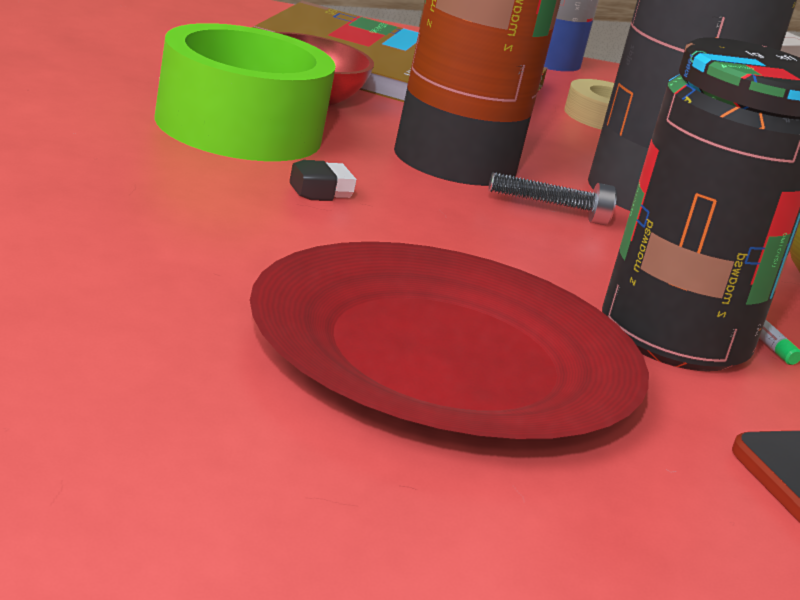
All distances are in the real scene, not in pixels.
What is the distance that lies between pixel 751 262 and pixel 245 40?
0.36 metres

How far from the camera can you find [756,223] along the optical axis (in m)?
0.62

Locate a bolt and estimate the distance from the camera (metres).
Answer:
(560, 196), 0.798 metres

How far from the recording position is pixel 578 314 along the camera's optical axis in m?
0.66

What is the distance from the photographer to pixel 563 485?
0.54 meters

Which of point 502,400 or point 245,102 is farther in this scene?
point 245,102

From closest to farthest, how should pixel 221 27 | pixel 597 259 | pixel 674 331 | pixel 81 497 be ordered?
pixel 81 497
pixel 674 331
pixel 597 259
pixel 221 27

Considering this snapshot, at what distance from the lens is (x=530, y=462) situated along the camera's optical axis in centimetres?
55.1

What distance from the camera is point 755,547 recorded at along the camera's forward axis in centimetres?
52.8

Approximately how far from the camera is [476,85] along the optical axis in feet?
2.61

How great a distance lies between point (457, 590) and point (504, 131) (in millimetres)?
400

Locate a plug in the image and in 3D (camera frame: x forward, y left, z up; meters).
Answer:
(321, 180), at (0.745, 0.041, 0.063)

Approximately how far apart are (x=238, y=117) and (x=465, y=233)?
14.1 centimetres

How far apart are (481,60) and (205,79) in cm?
15.4

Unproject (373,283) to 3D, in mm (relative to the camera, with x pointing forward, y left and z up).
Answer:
(652, 12, 8)

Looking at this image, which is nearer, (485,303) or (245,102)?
(485,303)

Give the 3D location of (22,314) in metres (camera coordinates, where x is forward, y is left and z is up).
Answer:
(0.575, 0.154, -0.006)

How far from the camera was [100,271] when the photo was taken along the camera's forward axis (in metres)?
0.62

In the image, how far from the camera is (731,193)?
0.61 meters
